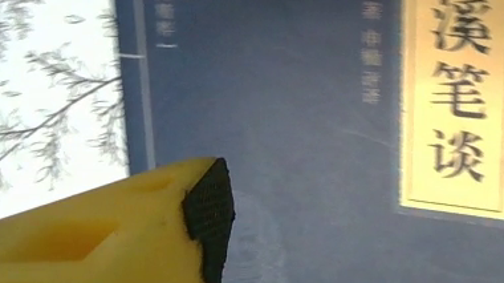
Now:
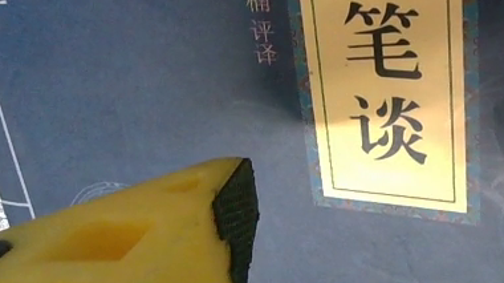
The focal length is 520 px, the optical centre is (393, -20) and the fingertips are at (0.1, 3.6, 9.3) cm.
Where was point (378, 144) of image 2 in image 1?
[447, 166]
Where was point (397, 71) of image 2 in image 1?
[467, 112]
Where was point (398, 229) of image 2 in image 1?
[455, 232]
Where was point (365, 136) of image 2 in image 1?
[438, 159]
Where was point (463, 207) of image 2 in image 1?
out of view
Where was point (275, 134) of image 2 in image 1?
[368, 156]
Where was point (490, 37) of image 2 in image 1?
out of view
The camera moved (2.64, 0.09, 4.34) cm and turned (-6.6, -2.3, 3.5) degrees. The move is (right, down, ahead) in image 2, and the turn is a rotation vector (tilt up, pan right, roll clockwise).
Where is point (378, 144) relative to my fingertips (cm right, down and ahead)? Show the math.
In image 1: (447, 166)
Lens distortion: small
Corrected for the turn = (447, 166) rotated by (6.6, 2.3, -3.5) degrees = (475, 98)
Parallax in x = 475 − 378 = 97 px
Pixels from centre = 475 − 393 = 82 px
Depth = (focal length × move right − pixels from centre × move ahead) ÷ parallax = (520 × 2.64 − 82 × 4.34) ÷ 97 = (1372.8 − 355.88) ÷ 97 = 1016.92 ÷ 97 = 10.5 cm
Right of the camera = (x − centre x) × depth ÷ focal length = (378 − 393) × 10.5 ÷ 520 = -0.3 cm
Down from the camera = (y − centre y) × depth ÷ focal length = (144 − (-20)) × 10.5 ÷ 520 = 3.3 cm
Offset = (right, down, depth) − fingertips = (-0.3, 3.3, 10.5) − (0.1, 3.6, 9.3) = (-0.4, -0.3, 1.2) cm
Between the fingers? maybe
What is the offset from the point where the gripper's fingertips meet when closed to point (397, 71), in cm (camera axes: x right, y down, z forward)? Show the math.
In image 1: (467, 112)
Lens distortion: small
Corrected for the turn = (467, 112) rotated by (6.6, 2.3, -3.5) degrees = (493, 45)
Parallax in x = 493 − 397 = 96 px
Pixels from centre = 493 − 393 = 100 px
Depth = (focal length × move right − pixels from centre × move ahead) ÷ parallax = (520 × 2.64 − 100 × 4.34) ÷ 96 = (1372.8 − 434) ÷ 96 = 938.8 ÷ 96 = 9.8 cm
Right of the camera = (x − centre x) × depth ÷ focal length = (397 − 393) × 9.8 ÷ 520 = 0.1 cm
Down from the camera = (y − centre y) × depth ÷ focal length = (71 − (-20)) × 9.8 ÷ 520 = 1.7 cm
Offset = (right, down, depth) − fingertips = (0.1, 1.7, 9.8) − (0.1, 3.6, 9.3) = (0.0, -1.9, 0.5) cm
Between the fingers? maybe
